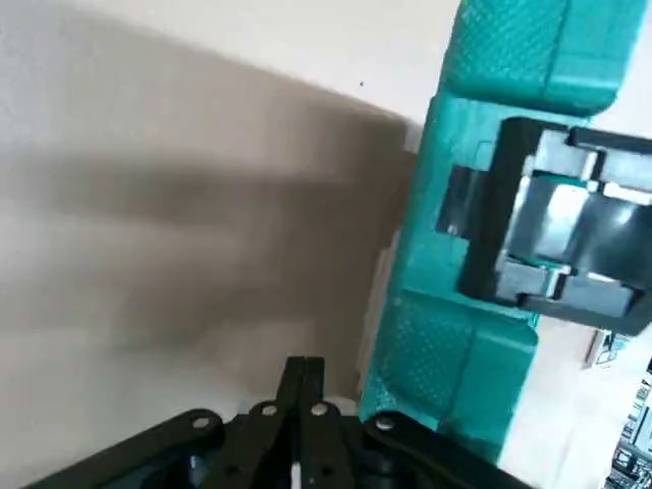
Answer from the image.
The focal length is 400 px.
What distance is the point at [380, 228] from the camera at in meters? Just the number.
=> 0.336
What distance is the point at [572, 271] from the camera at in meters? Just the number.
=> 0.135
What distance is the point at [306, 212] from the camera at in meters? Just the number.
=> 0.286
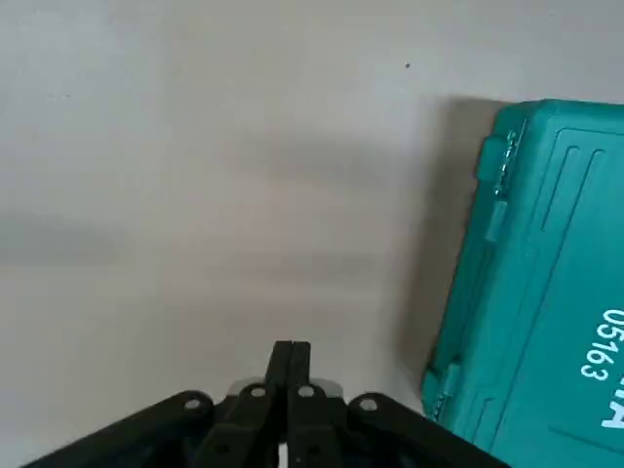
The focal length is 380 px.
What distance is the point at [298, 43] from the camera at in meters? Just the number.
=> 0.276
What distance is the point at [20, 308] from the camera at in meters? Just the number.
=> 0.293
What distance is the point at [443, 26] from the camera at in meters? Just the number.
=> 0.297
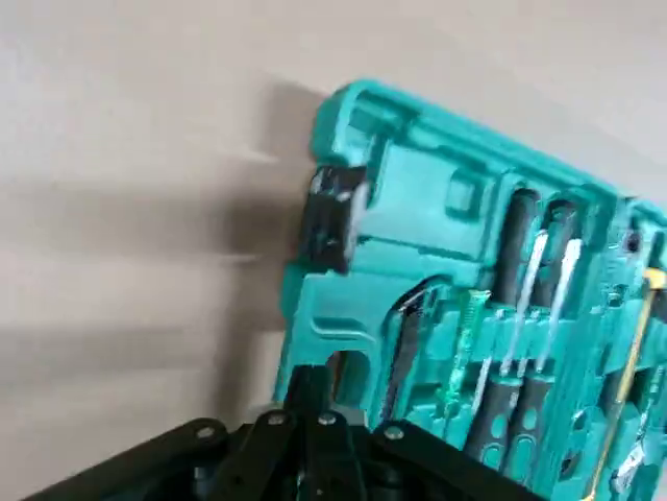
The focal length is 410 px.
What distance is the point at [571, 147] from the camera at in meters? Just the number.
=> 0.313
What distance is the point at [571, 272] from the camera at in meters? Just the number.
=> 0.301
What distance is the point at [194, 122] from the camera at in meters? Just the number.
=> 0.177
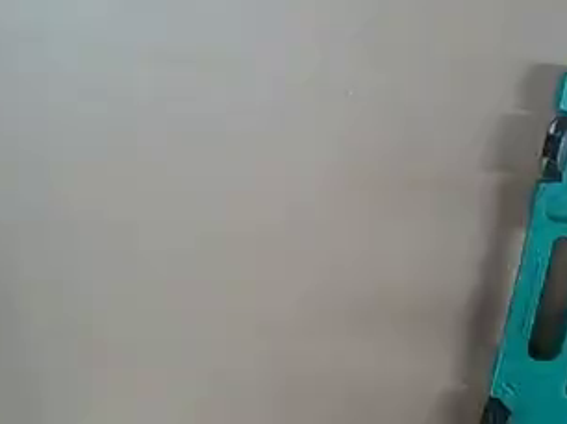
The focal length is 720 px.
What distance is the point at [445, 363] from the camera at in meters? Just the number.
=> 0.578
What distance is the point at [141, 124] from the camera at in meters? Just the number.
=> 0.565
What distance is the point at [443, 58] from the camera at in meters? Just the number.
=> 0.537
